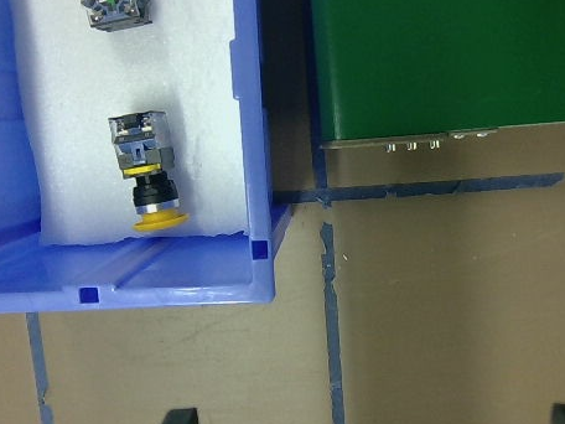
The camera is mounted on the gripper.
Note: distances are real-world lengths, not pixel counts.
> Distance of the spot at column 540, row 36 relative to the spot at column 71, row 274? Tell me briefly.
About 321 millimetres, straight-line.
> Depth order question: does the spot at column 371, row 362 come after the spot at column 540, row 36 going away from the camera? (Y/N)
Y
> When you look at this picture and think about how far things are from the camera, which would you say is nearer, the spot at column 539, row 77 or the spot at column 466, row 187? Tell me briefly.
Looks like the spot at column 539, row 77.
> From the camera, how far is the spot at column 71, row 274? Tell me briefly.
Approximately 358 millimetres.
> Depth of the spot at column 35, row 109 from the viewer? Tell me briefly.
Maybe 417 millimetres.
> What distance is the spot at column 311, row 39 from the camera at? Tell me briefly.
Close to 366 millimetres.
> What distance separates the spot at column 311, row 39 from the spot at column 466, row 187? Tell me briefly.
Approximately 166 millimetres.
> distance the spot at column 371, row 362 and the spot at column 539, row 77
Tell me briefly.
Somewhere around 250 millimetres.
